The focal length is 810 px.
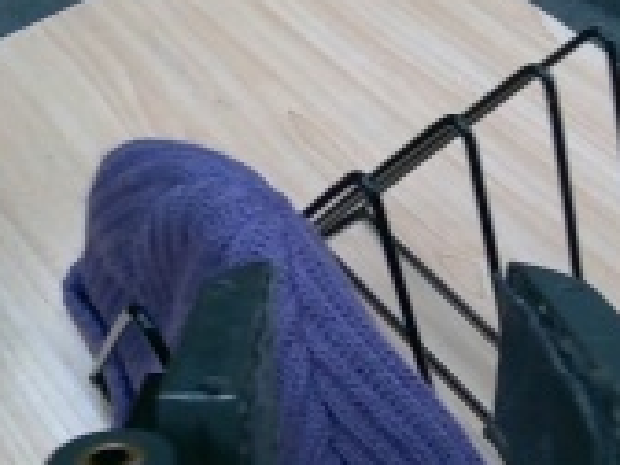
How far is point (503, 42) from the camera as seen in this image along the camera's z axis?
49.6 centimetres

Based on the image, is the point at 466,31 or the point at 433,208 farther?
the point at 466,31

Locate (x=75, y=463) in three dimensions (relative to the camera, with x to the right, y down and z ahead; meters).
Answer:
(-0.020, 0.020, 0.067)

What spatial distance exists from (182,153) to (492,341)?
214 mm

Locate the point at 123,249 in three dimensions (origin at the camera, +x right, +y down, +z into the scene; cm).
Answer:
(-5.4, 0.5, 23.5)

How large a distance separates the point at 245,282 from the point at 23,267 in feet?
1.058

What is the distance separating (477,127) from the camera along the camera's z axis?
1.480 ft

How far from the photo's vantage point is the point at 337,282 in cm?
17.9

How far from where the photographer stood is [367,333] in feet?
0.581

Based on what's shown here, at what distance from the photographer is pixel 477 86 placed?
1.548ft

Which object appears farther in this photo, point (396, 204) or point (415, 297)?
point (396, 204)

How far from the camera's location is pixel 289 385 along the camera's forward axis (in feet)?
0.577

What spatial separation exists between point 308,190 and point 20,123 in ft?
0.553

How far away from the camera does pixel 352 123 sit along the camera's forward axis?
0.453m

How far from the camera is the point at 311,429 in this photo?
17.7 cm

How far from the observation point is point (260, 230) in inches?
6.99

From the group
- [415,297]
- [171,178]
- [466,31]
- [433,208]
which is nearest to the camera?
[171,178]

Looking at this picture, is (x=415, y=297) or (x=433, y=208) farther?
(x=433, y=208)

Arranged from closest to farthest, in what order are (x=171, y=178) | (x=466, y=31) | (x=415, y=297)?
(x=171, y=178) → (x=415, y=297) → (x=466, y=31)

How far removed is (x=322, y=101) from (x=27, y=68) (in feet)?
0.579

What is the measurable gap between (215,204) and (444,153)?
276mm

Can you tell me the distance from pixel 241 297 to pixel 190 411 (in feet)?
0.080

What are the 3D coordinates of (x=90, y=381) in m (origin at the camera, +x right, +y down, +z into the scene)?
(-0.097, 0.067, 0.355)
